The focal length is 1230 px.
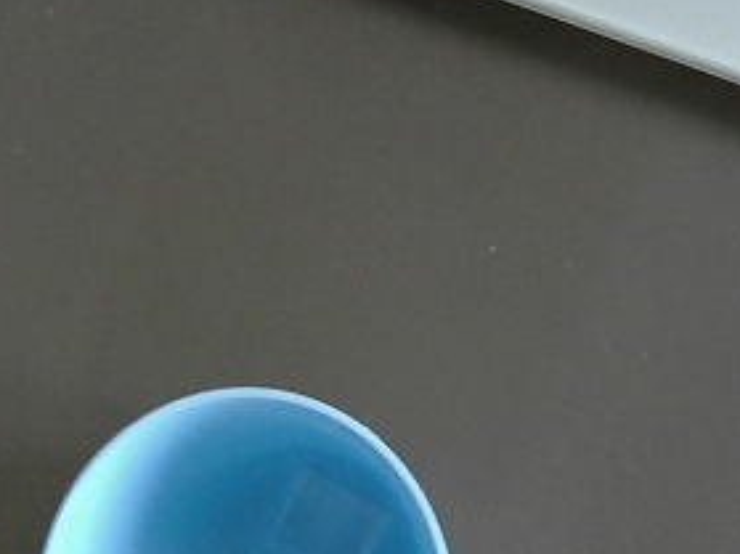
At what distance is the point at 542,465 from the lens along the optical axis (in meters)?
0.303

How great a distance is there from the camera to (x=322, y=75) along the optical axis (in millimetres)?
325

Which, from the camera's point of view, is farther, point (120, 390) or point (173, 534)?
point (120, 390)

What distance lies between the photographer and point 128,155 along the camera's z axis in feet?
1.068

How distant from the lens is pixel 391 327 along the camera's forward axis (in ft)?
1.024

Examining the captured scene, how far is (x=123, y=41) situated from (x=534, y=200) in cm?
11.9

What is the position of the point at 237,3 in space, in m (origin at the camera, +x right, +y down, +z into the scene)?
(-0.036, -0.074, 0.330)

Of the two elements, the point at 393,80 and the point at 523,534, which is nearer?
the point at 523,534

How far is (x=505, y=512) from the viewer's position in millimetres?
302

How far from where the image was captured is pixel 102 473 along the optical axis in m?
0.234

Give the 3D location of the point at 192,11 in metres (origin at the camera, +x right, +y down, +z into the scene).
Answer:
(-0.048, -0.072, 0.331)

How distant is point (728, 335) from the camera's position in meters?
0.305

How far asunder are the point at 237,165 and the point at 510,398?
0.306ft

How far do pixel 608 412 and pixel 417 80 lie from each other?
0.099m

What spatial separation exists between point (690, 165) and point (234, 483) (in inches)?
5.49

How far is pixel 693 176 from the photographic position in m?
0.312

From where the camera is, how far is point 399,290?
314mm

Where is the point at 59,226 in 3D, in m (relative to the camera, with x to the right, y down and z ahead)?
(-0.081, -0.013, 0.324)

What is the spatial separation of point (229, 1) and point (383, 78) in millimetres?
48

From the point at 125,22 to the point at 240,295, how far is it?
0.270 ft
